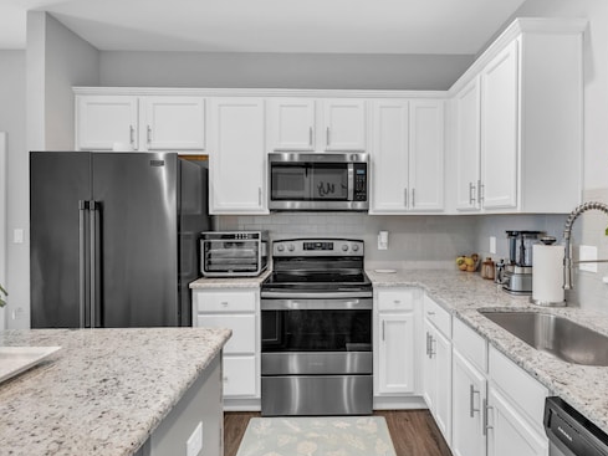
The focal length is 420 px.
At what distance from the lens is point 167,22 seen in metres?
3.18

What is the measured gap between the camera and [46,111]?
3059 mm

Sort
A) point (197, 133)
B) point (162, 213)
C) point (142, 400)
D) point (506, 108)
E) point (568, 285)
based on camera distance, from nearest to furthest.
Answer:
point (142, 400) → point (568, 285) → point (506, 108) → point (162, 213) → point (197, 133)

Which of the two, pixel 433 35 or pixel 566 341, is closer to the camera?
pixel 566 341

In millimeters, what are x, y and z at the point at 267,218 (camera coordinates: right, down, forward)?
(-293, -82, 3577)

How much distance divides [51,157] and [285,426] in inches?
88.4

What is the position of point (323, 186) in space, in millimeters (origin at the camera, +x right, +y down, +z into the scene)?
(156, -306, 3153)

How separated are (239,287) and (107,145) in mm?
1516

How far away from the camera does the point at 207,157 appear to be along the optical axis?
132 inches

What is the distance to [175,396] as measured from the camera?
0.99 metres

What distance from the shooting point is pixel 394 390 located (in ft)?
9.36

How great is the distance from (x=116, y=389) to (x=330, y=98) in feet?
8.72

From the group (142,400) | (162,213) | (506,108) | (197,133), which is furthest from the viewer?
(197,133)

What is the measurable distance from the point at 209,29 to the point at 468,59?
2.12 meters

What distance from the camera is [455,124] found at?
3011 millimetres

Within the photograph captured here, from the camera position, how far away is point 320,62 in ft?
11.8

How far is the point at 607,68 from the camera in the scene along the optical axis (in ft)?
5.96

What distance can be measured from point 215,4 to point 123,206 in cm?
146

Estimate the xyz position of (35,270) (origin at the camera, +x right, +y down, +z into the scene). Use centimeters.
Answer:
(-166, 26, 275)

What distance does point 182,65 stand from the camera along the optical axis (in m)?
3.68

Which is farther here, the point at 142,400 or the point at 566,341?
the point at 566,341

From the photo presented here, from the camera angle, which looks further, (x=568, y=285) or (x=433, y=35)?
(x=433, y=35)

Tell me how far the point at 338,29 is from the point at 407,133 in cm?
92
